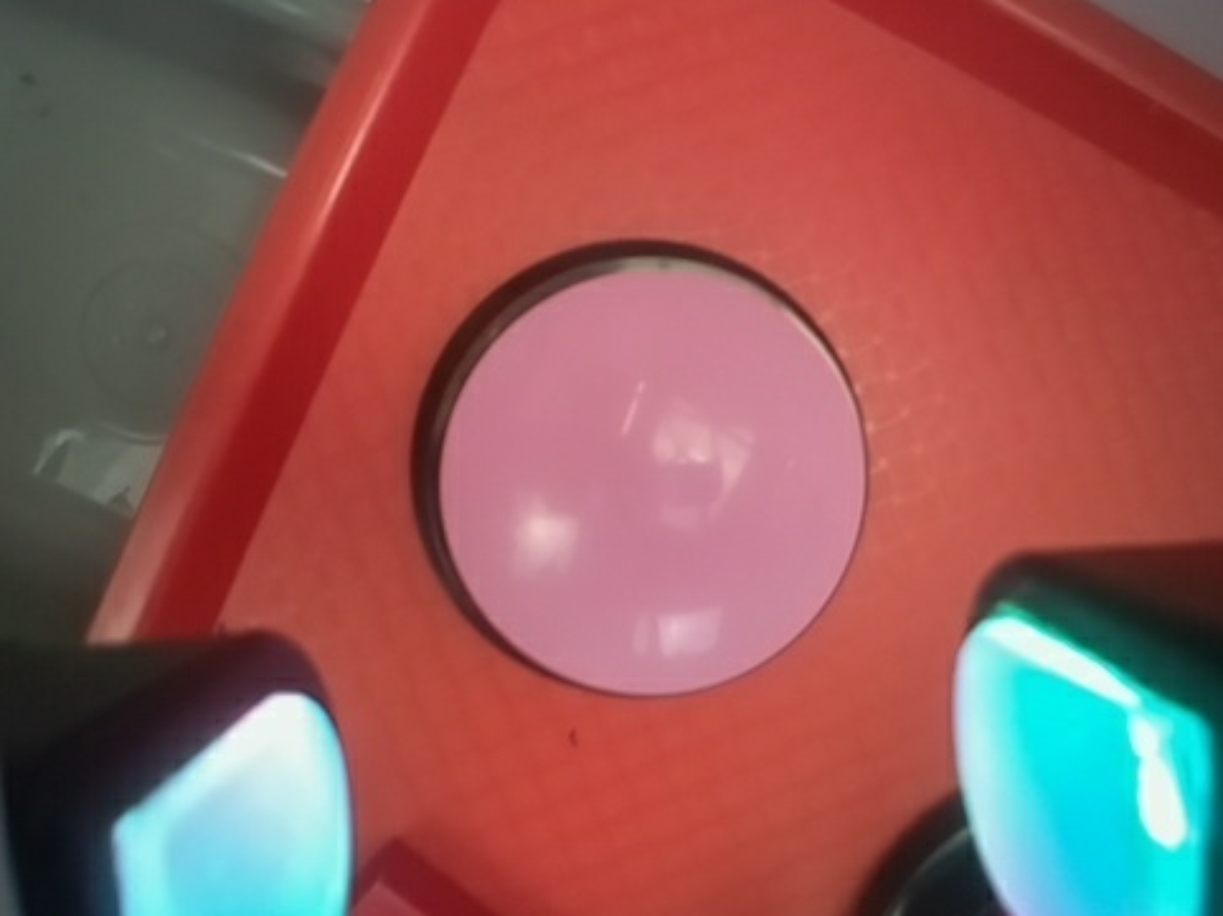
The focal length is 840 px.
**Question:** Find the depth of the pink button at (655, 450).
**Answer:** 13.6 centimeters

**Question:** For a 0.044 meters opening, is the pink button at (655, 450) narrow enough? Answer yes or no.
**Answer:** no

